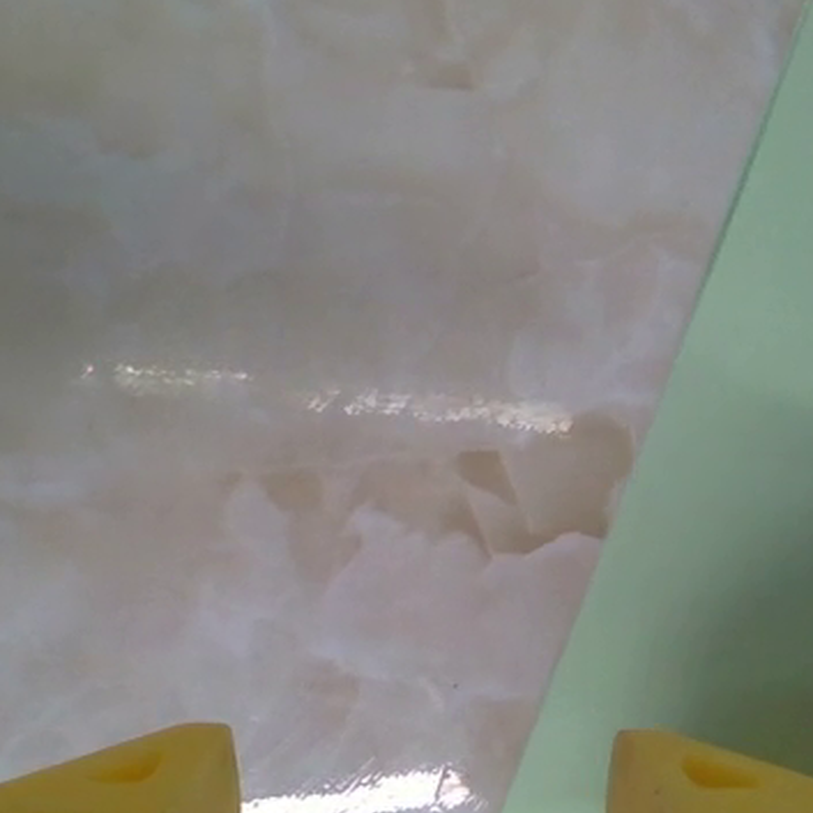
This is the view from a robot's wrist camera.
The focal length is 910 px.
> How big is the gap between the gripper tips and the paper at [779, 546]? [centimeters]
Roughly 13.9 cm.
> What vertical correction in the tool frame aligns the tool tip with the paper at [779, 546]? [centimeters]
Down by 4.0 cm.
